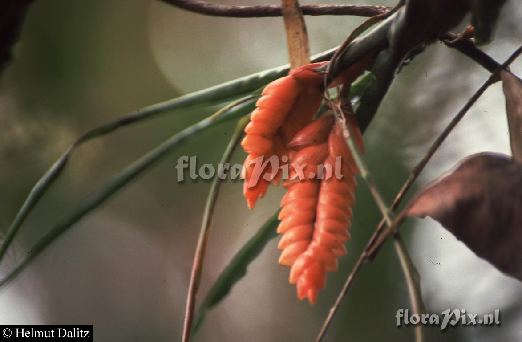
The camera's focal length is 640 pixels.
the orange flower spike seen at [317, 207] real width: 2.8 cm
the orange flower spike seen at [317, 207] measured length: 7.2 cm
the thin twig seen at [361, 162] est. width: 0.3 cm
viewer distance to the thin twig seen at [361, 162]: 22.1 cm
